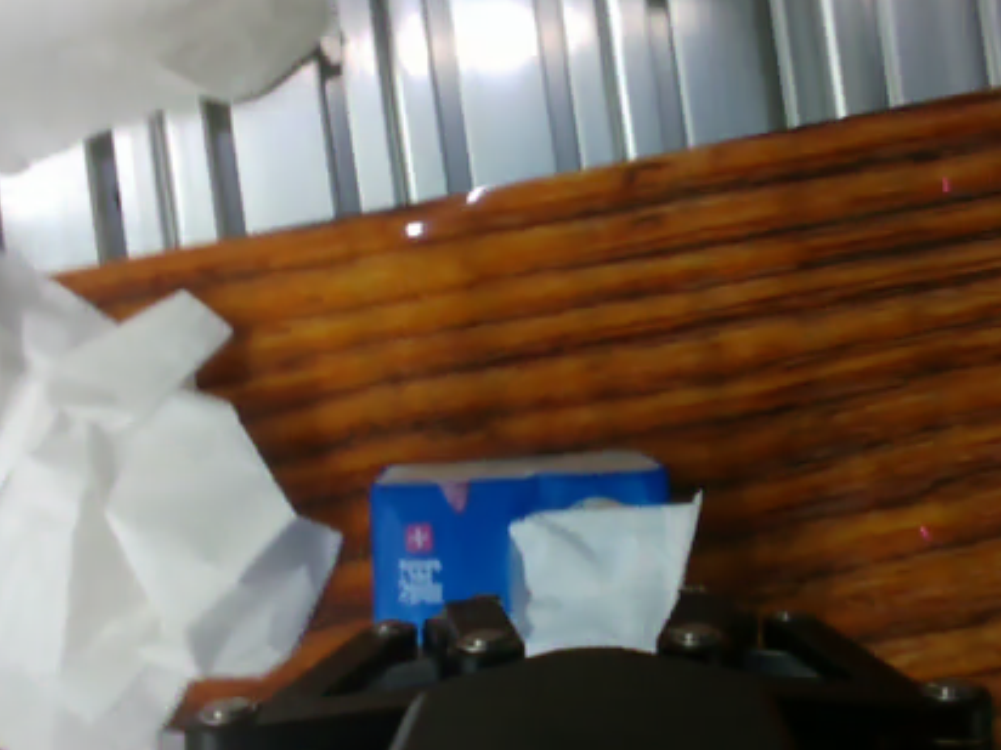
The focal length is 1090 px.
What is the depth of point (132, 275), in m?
0.374
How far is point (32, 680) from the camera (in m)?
0.345
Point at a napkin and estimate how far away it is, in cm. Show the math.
Pixel: (601, 574)
Edges: (513, 578), (683, 574)
Size in pixels = sqrt((683 - 513)^2 + (578 - 574)^2) = 170 px
True size: about 5.1 cm
Depth = focal length * true size / size in pixels = 1090 * 5.1 / 170 = 32.7 cm
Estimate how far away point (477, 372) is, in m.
0.383
